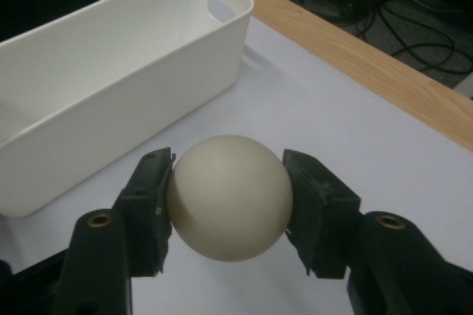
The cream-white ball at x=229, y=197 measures 0.038 meters across.
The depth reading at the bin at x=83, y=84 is 0.296 meters.
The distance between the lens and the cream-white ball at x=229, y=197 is 0.080 meters.
